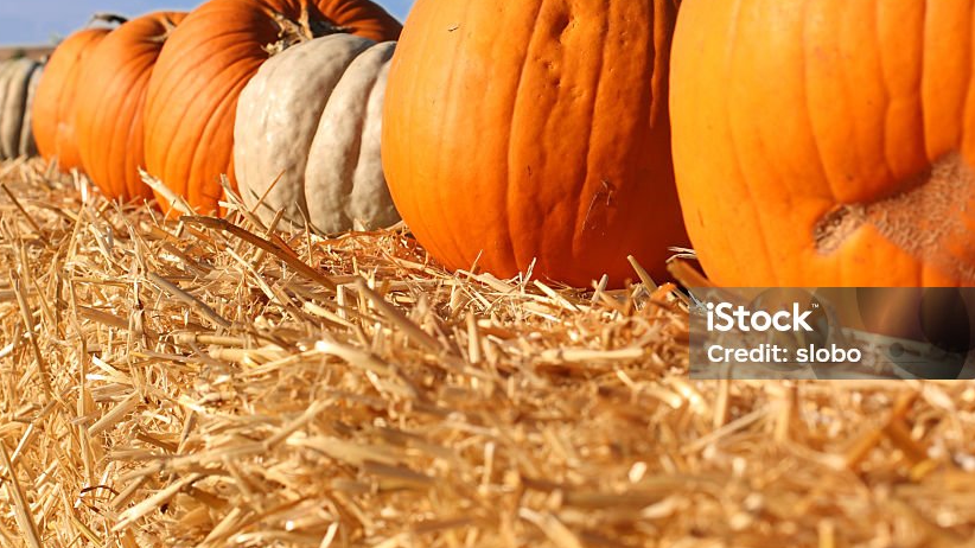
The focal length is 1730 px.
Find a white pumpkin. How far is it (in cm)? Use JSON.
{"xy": [316, 135], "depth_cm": 171.7}
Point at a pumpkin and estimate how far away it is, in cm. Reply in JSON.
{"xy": [541, 97], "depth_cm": 131.6}
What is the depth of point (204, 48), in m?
1.966
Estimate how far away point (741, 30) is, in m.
1.080
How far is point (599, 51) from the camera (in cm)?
132.0
